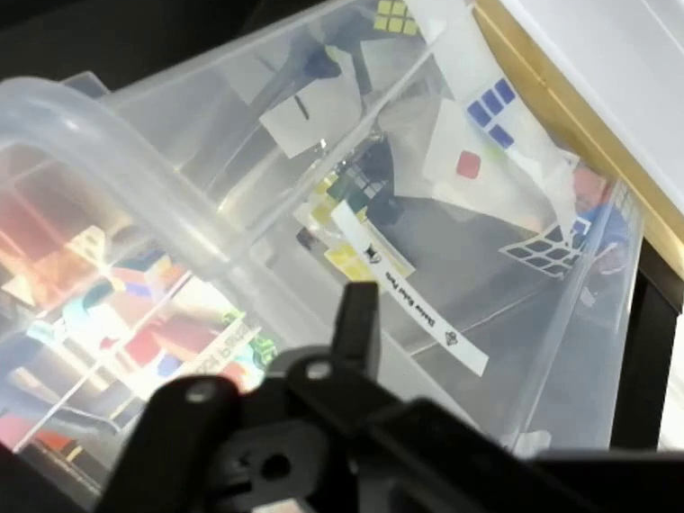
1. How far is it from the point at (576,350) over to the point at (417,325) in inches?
3.3
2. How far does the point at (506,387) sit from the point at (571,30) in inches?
14.6
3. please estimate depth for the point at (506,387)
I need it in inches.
10.7
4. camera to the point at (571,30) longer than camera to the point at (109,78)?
Yep
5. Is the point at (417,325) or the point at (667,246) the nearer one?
point at (417,325)
